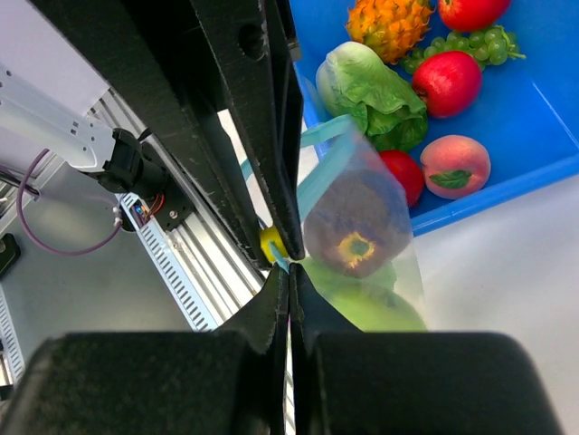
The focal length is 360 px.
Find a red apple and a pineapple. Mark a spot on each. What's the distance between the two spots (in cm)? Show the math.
Red apple: pixel (447, 81), depth ≈ 41.7 cm
Pineapple: pixel (389, 26), depth ≈ 45.4 cm
Offset in the image plane ≈ 10.3 cm
Depth offset = 45.4 − 41.7 = 3.7 cm
Distance = √(offset in the image plane² + depth offset²) = √(10.3² + 3.7²) = 10.9 cm
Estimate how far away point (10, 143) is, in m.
0.736
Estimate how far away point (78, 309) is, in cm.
65.2
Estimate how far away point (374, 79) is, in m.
0.420
